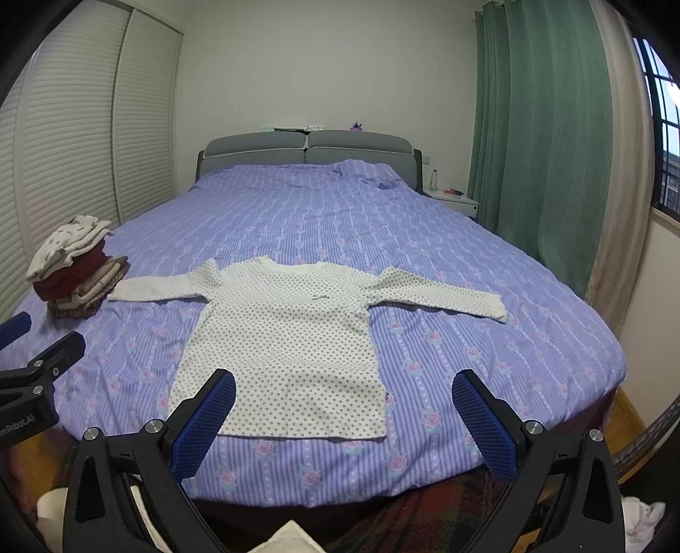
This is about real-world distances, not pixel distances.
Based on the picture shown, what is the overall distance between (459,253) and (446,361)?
15.49 inches

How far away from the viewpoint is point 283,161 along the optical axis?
1834 mm

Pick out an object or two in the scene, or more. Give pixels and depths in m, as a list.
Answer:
- dotted shirt [289,340]: 0.379 m
- bed [340,221]: 0.802 m

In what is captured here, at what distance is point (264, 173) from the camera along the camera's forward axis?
1549 mm

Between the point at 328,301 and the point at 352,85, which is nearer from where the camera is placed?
the point at 328,301

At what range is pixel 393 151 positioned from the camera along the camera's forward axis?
1908 millimetres

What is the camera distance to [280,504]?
0.222 m

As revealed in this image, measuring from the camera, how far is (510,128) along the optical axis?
54.54 inches

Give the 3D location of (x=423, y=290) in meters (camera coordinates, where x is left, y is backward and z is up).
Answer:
(-0.154, -0.489, 0.005)

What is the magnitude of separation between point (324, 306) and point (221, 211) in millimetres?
757

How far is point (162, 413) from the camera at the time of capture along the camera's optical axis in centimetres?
26.0

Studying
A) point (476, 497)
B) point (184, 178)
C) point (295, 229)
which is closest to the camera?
point (476, 497)

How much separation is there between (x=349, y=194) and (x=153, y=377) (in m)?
1.073

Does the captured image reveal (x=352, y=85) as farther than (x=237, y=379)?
Yes

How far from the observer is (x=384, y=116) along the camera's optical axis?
1931 mm

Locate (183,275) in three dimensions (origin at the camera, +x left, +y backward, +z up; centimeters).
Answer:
(35.2, -50.3, 3.9)

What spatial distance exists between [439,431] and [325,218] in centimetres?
70.1

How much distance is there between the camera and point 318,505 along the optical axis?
0.751 ft
